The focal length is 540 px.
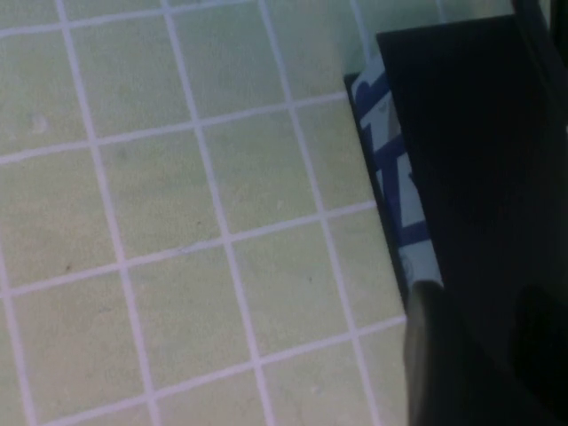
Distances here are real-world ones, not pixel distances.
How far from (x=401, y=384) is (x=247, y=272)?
7.7 cm

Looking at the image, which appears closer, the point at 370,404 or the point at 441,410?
the point at 441,410

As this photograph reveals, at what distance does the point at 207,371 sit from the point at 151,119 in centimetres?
10.0

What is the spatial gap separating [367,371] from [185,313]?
76 millimetres

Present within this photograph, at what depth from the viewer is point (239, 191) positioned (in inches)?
8.44

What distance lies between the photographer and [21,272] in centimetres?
19.4

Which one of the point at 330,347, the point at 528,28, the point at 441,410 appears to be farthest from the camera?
the point at 330,347

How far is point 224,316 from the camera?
0.205 m

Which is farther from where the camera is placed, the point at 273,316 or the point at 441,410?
the point at 273,316

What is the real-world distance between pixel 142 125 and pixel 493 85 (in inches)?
5.25

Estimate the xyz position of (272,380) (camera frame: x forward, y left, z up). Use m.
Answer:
(0.207, 0.004, -0.060)

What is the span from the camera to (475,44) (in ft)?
0.654

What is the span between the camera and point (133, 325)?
0.199m

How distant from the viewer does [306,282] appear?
0.214m

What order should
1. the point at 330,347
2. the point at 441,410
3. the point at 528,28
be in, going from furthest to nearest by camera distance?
the point at 330,347, the point at 528,28, the point at 441,410

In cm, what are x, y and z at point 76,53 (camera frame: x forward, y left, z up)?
(21.3, 8.1, 6.7)

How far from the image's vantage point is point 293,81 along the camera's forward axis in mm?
229

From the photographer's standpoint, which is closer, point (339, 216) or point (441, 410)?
point (441, 410)

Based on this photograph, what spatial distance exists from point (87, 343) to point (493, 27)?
0.620 ft

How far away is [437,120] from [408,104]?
0.038 feet

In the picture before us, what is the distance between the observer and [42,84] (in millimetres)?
208

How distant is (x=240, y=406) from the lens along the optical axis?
20.2cm

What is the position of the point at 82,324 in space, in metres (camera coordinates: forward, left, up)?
(0.196, 0.072, -0.036)
